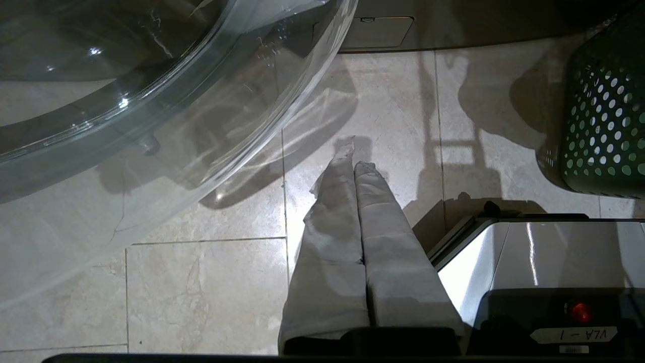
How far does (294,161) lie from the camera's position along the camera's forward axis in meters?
0.674

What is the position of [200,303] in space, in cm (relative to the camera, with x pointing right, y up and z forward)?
(-24.7, -23.7, 65.6)

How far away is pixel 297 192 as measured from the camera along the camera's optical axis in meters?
0.671

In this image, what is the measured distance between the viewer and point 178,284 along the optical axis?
0.658 metres

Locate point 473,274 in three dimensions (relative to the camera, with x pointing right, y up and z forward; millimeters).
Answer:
(194, -115, 420)

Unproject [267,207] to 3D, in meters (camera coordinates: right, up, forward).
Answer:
(-0.114, -0.045, 0.669)

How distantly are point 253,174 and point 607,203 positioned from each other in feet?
2.441

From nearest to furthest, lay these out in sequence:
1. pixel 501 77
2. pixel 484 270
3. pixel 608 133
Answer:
pixel 484 270, pixel 608 133, pixel 501 77

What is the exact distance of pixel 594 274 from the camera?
1.389ft

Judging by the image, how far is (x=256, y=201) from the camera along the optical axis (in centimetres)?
66.9

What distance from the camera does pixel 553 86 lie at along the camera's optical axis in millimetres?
690

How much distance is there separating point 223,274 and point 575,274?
585mm

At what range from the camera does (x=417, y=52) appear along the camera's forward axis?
68.9cm

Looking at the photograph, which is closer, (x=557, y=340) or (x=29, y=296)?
(x=557, y=340)

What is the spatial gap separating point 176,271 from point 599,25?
99.0 cm

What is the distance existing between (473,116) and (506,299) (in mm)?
402

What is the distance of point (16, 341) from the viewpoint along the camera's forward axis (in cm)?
64.7

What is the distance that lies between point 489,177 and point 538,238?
0.275 metres

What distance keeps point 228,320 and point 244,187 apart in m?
0.271

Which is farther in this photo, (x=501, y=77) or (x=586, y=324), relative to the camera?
(x=501, y=77)

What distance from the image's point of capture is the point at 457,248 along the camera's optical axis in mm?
421

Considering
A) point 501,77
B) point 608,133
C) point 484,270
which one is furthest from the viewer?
point 501,77

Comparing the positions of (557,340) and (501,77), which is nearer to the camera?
(557,340)
